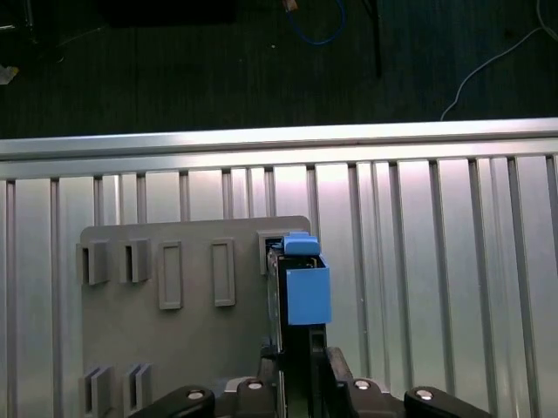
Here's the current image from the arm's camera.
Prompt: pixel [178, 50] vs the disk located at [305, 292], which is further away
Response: pixel [178, 50]

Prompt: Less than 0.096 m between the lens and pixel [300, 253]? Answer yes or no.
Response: No.

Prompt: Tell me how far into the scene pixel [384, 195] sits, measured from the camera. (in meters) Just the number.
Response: 0.329

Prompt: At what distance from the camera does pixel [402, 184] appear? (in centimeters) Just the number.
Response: 33.0

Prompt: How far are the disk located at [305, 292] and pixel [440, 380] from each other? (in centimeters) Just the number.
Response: 24.4

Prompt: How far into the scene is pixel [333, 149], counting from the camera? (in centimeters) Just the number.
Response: 32.9

